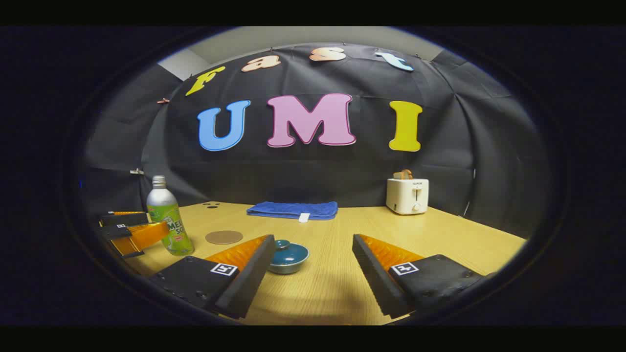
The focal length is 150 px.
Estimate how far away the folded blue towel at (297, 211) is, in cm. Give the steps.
Physical size ≈ 36.5 cm
Edges: (246, 211), (337, 211)
Size in the image = 337 − 246 = 91 px
Depth = focal length × physical size ÷ size in the image = 150 × 36.5 ÷ 91 = 60.2 cm
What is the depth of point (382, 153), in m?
0.63
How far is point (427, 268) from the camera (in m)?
0.06
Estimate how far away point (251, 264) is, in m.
0.09
